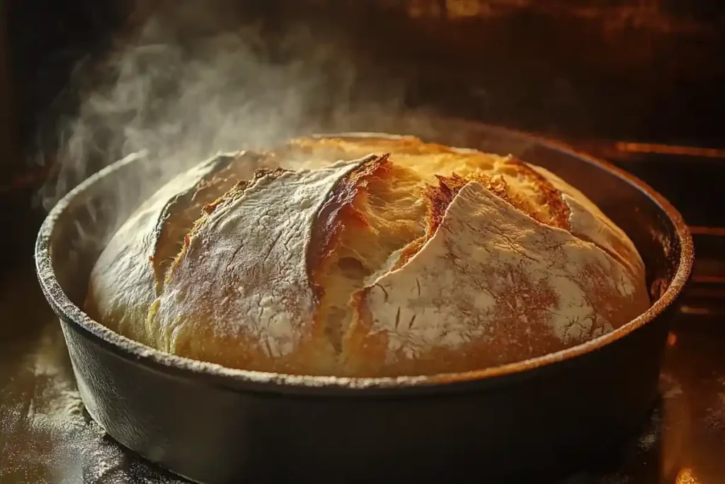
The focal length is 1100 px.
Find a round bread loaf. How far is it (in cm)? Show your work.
Pixel: (368, 261)
Edges: (94, 269), (638, 261)
Size in the image = sqrt((638 - 94)^2 + (269 - 261)^2) = 544 px
True size: about 22.7 cm
Depth = focal length * true size / size in the image = 1100 * 22.7 / 544 = 45.9 cm
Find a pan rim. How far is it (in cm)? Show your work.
Pixel: (350, 385)
Edges: (70, 324), (684, 283)
Size in the image = sqrt((684 - 70)^2 + (324 - 283)^2) = 615 px
True size: about 22.7 cm
Depth = focal length * true size / size in the image = 1100 * 22.7 / 615 = 40.6 cm
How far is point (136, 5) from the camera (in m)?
0.649
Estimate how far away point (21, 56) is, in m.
0.625
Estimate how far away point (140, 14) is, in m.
0.652
